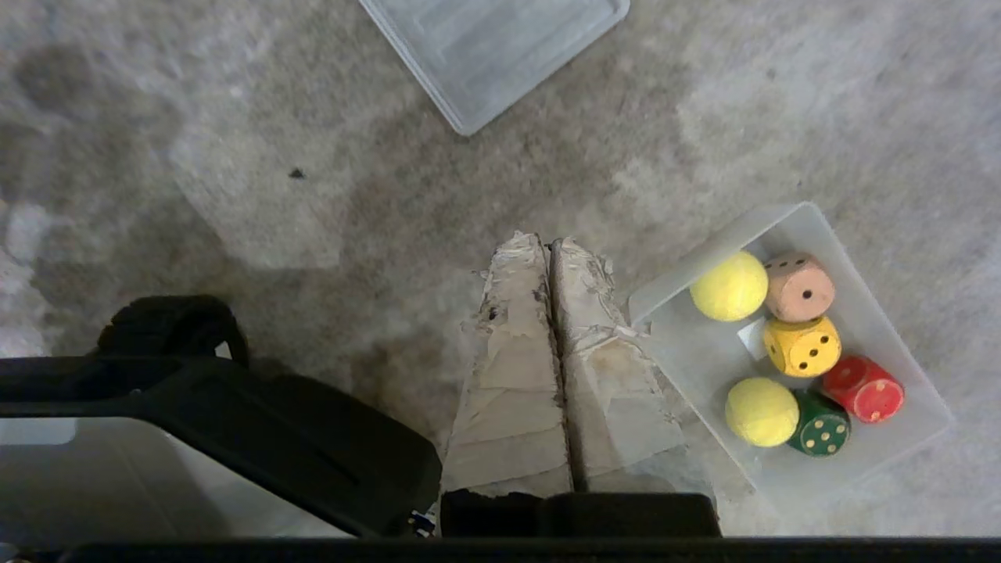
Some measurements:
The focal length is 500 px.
Prompt: What distance is the balls at pixel (730, 287) from the camera at?
Response: 424 millimeters.

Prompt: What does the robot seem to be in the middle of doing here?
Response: Possibly moving or sorting small objects between containers

Prompt: How wide is the balls at pixel (730, 287), for grasping purposes?
Response: 62 millimeters.

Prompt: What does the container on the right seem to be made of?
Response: Translucent plastic

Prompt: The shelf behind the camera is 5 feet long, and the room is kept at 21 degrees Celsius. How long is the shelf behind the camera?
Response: 5 feet

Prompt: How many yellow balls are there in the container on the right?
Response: There are two yellow balls.

